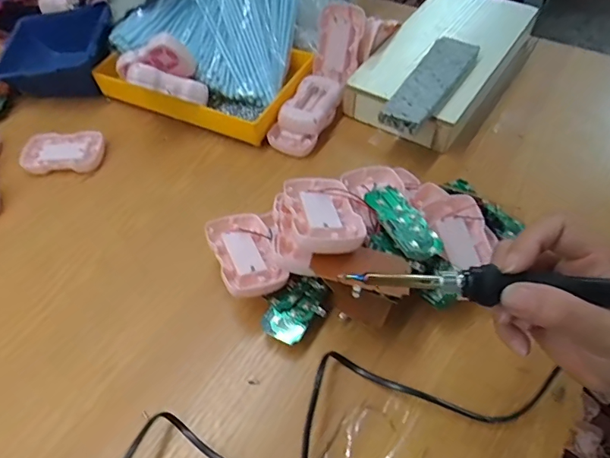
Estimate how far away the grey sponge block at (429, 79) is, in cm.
47.1
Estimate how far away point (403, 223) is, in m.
0.353
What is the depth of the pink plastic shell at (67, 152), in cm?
50.7
